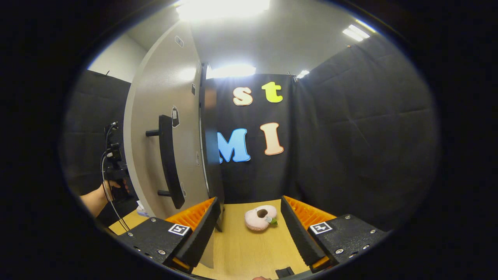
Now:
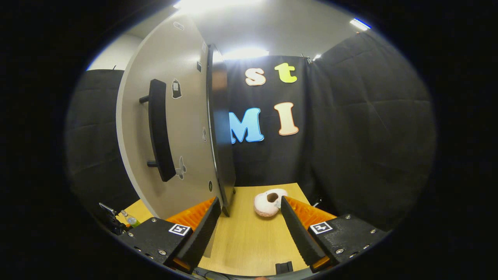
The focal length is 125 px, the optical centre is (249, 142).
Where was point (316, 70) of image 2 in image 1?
[301, 89]
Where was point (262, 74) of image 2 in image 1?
[249, 93]
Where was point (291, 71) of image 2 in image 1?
[277, 91]
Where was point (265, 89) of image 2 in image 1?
[251, 109]
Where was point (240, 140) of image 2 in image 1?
[227, 160]
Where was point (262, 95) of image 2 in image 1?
[248, 115]
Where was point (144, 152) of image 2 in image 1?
[155, 183]
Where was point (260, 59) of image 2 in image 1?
[248, 78]
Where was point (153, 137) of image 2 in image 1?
[166, 172]
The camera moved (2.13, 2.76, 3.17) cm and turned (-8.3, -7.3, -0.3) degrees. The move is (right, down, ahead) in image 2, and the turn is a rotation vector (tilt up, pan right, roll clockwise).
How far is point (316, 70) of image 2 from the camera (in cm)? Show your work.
Match in image 1: (301, 89)
Lens distortion: too large to triangulate
Depth ~ 72.2 cm
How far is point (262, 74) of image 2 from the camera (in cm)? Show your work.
Match in image 1: (249, 93)
Lens distortion: too large to triangulate
Depth ~ 89.7 cm
